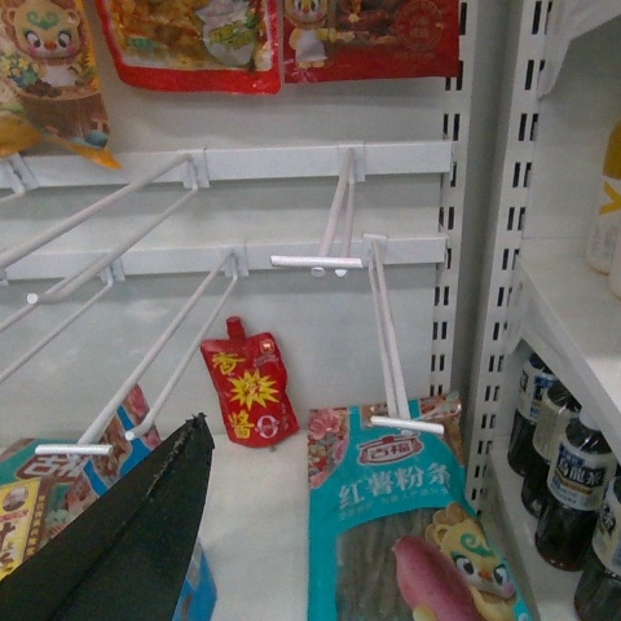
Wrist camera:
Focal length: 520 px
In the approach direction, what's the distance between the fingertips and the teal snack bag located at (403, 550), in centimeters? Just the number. 23.1
